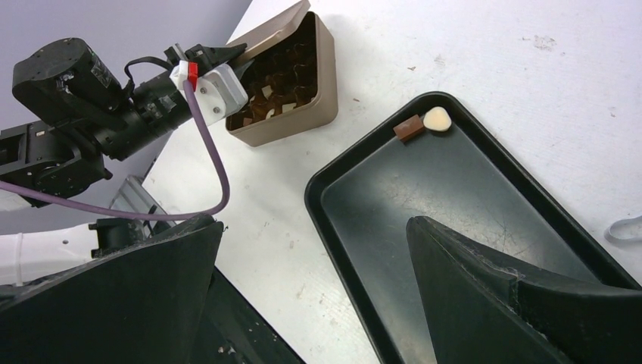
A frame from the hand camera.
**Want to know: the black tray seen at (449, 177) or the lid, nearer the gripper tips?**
the black tray

